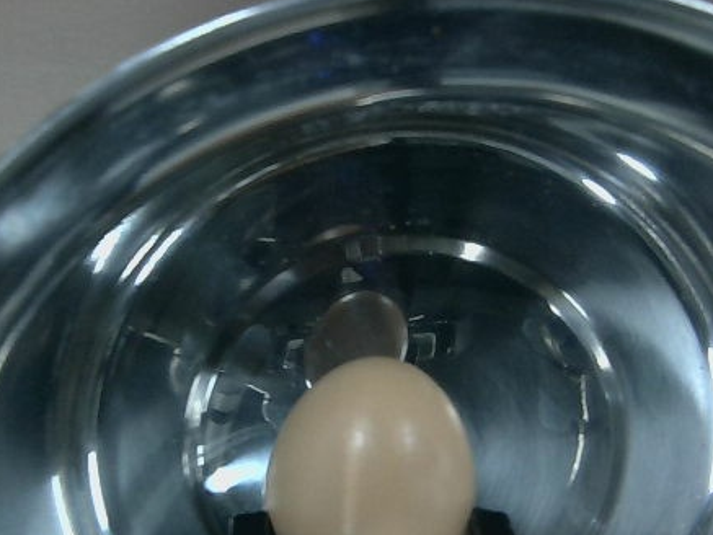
Q1. How far is the point at <327, 30> from the point at <521, 524>, in centimeters? No need to be exact. Number only.
A1. 16

Q2. which one is more distant the point at <294, 256> or the point at <456, 51>
A2. point at <294, 256>

Q3. Which of these two is further from the camera: the point at <575, 162>, the point at <327, 30>?
A3. point at <575, 162>

